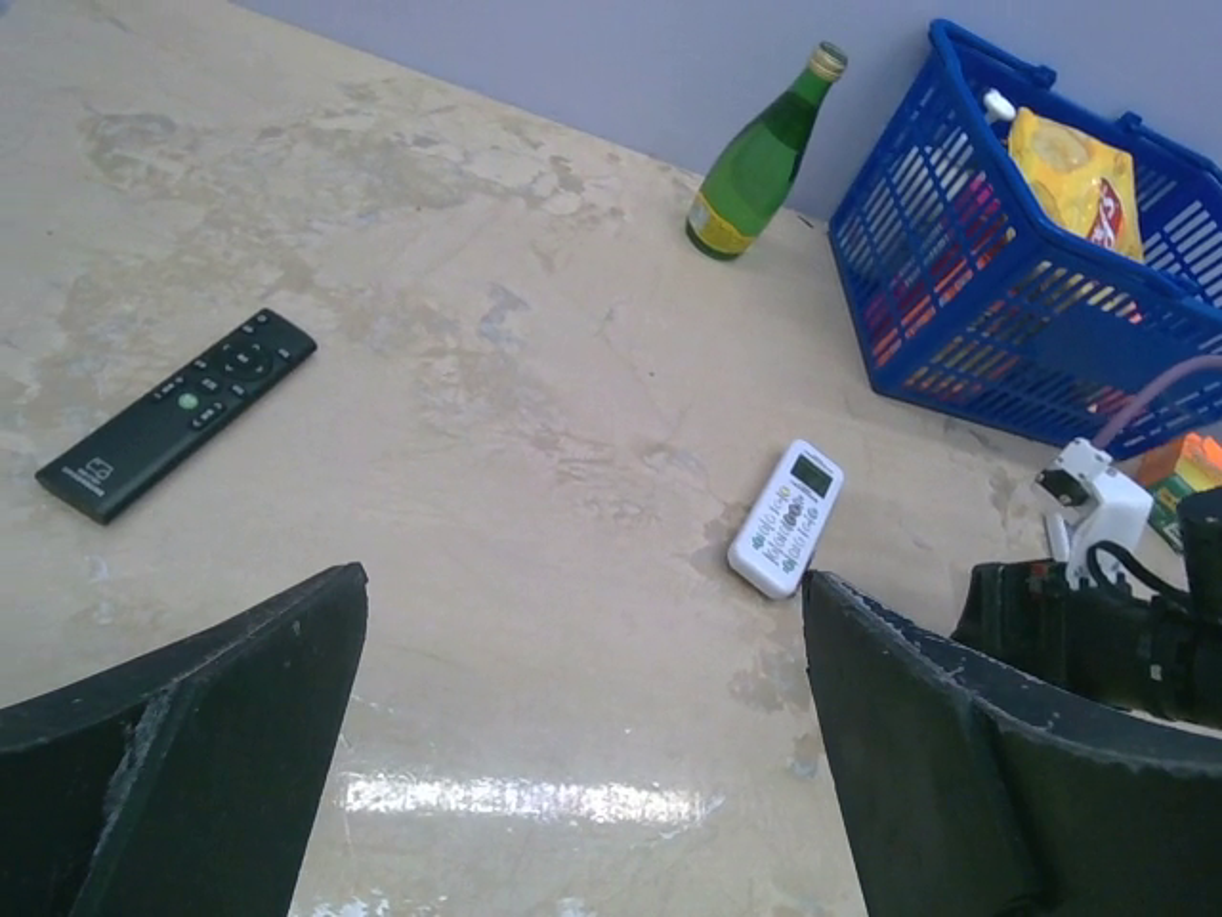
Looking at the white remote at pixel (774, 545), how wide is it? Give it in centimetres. 4.9 centimetres.
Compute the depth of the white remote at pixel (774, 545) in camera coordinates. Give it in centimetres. 48.8 centimetres.
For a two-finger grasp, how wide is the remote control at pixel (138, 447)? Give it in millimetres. 39 millimetres.
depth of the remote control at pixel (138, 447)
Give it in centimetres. 36.2 centimetres.
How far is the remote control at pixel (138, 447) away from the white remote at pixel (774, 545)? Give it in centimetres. 36.5 centimetres.
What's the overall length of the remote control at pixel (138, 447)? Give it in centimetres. 15.1 centimetres.
